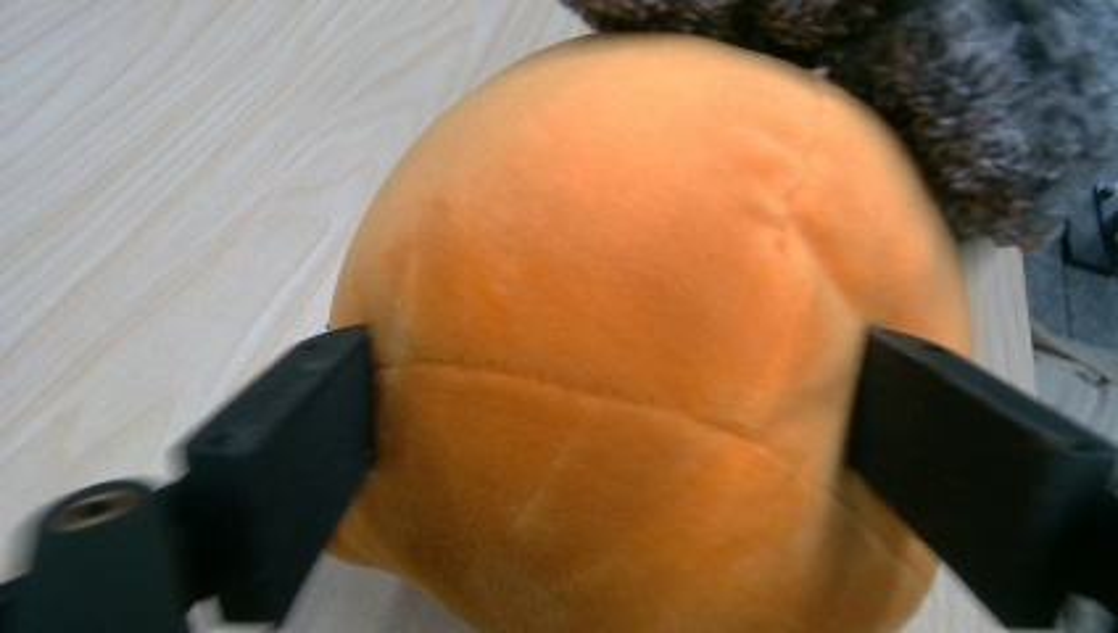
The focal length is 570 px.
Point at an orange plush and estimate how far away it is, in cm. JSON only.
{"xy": [649, 230], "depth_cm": 7.7}
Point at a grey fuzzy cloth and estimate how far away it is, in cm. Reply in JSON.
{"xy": [987, 72], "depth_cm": 9.0}
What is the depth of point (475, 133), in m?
0.086
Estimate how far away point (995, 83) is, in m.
0.090
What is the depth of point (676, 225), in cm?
7.7
